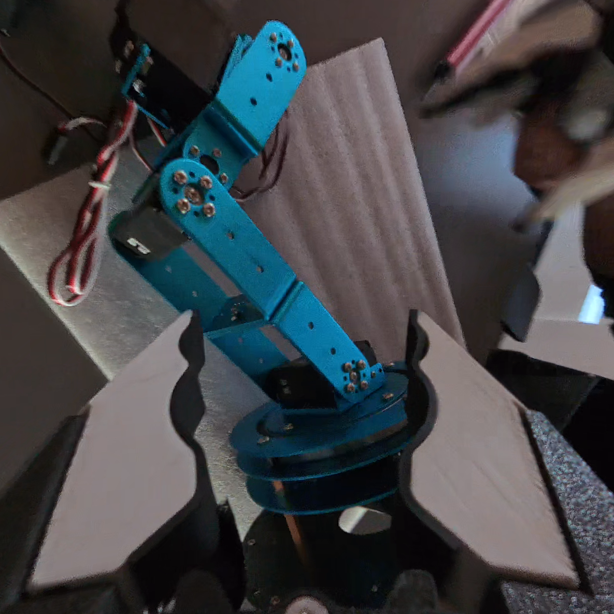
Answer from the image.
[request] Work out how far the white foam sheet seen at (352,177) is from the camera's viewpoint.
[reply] Close to 12.2in.
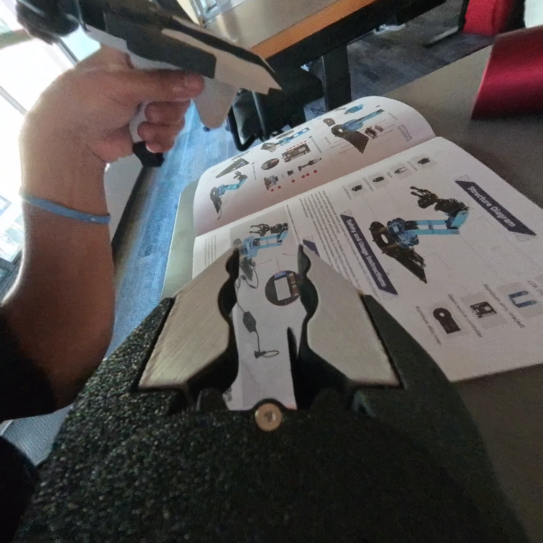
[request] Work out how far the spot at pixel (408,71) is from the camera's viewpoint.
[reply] Close to 68.2in.
